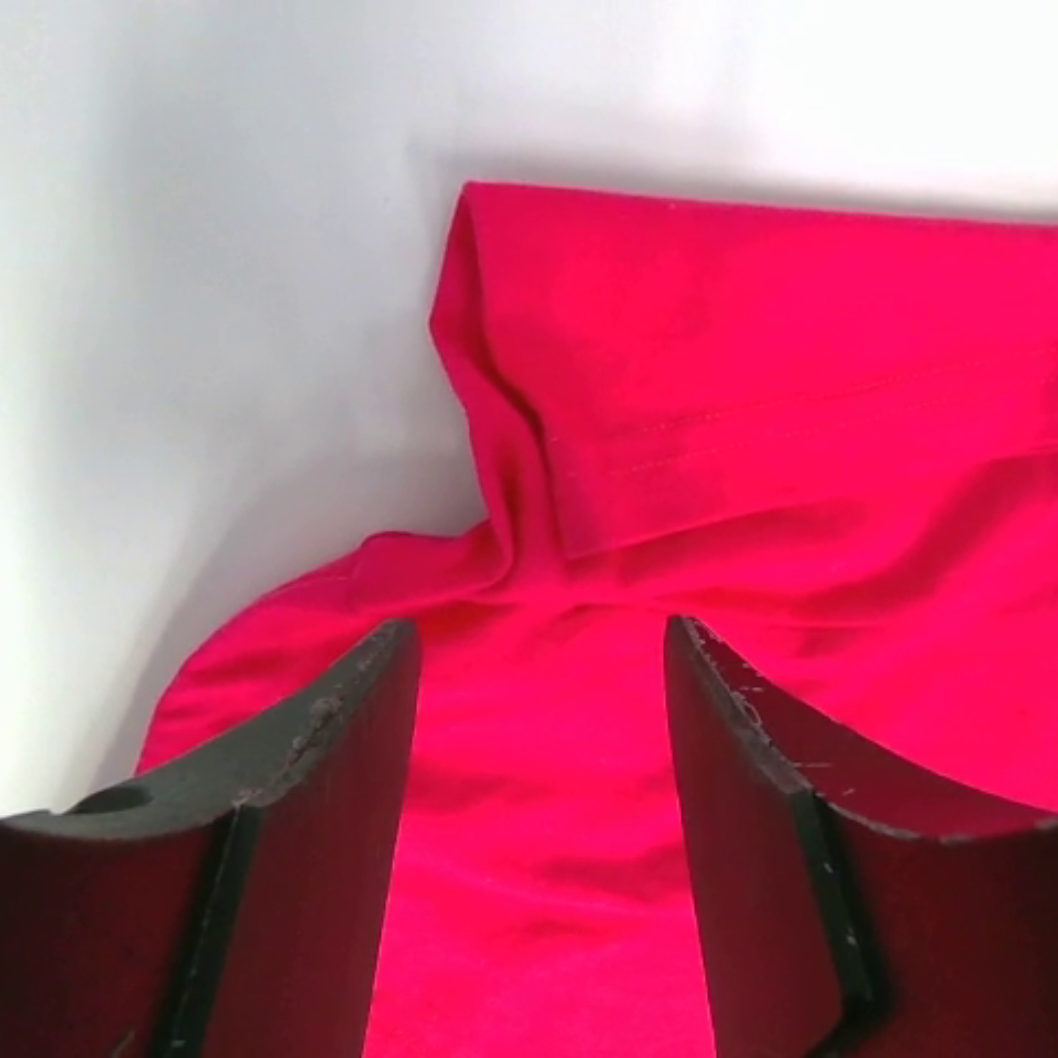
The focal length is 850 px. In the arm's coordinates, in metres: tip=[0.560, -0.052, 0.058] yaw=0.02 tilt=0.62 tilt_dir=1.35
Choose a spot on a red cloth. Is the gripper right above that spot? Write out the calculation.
Red cloth: at (876, 446)
Spot straight below the gripper: (537, 592)
Offset right in the picture: about 0.077 m
Offset up in the picture: about 0.027 m
Picture right, in the arm's axes = (cos(yaw), sin(yaw)) = (cos(0.02), sin(0.02)) = (1.000, 0.020)
Picture up, in the arm's axes = (-sin(yaw), cos(yaw)) = (-0.020, 1.000)
Move = offset right * picture right + offset up * picture up = 0.077 * (1.000, 0.020) + 0.027 * (-0.020, 1.000) = (0.076, 0.029) m
New position = tip + move = (0.560, -0.052) + (0.076, 0.029) = (0.636, -0.023) m
Distance to move = sqrt(0.076^2 + 0.029^2) = 0.081 m
Lined up (within 0.02 m)? 0.081 >= 0.02, so no
